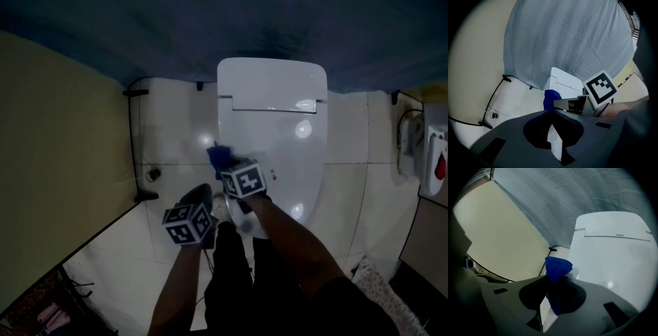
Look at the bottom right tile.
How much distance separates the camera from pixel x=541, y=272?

81.4 centimetres

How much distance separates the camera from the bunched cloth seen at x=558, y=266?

10.4 centimetres

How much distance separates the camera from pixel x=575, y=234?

20.5 centimetres

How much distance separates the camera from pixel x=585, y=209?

27.1 centimetres

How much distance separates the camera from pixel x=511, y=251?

50.4 centimetres

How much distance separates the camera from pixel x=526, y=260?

65.2 centimetres

